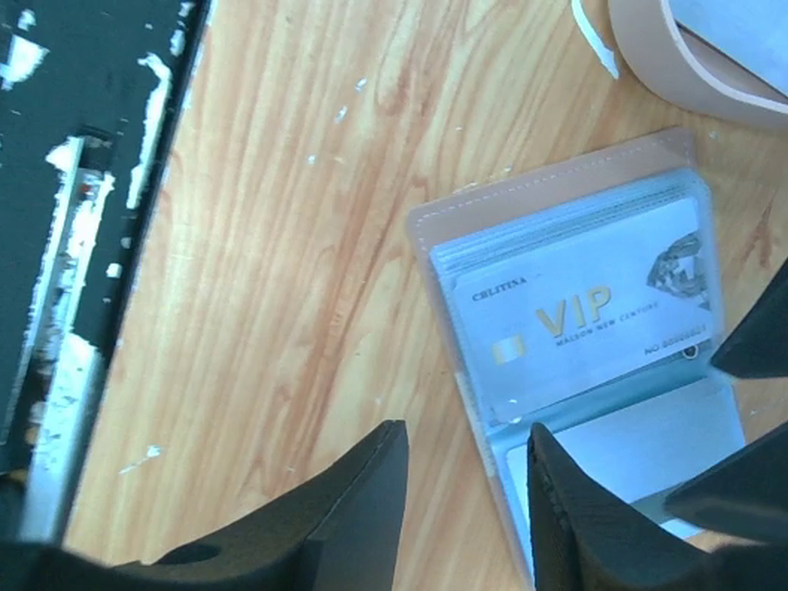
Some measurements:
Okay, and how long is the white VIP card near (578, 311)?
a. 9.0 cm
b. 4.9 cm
a
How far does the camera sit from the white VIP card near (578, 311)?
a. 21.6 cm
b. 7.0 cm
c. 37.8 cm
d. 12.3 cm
a
